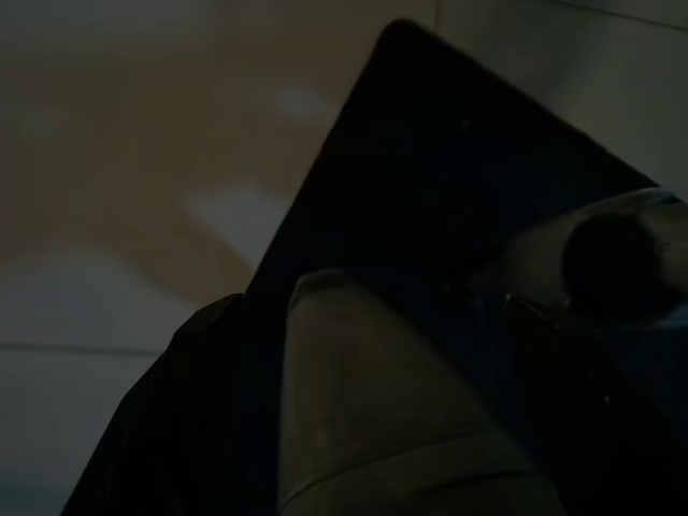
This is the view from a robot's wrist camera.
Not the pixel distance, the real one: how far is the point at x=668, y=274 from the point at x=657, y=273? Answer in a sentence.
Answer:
The point at x=668, y=274 and the point at x=657, y=273 sit about 0.7 centimeters from each other.
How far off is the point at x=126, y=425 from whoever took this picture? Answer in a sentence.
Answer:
The point at x=126, y=425 is at a depth of 6.7 centimeters.
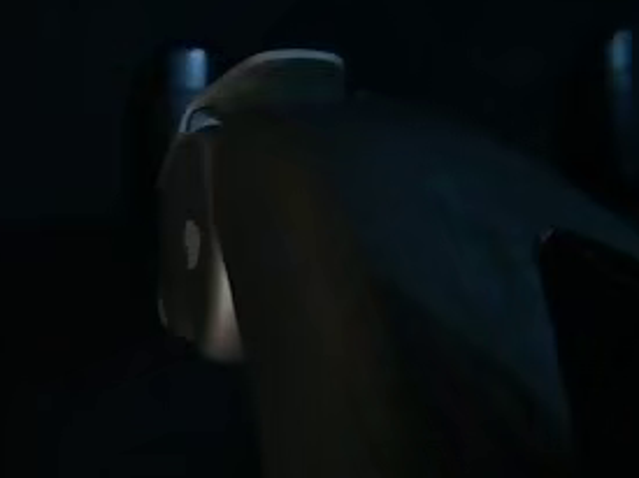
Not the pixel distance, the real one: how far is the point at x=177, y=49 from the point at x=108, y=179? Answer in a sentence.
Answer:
The point at x=177, y=49 and the point at x=108, y=179 sit about 9.6 centimeters from each other.
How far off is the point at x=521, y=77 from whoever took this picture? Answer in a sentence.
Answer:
The point at x=521, y=77 is at a depth of 63.2 centimeters.
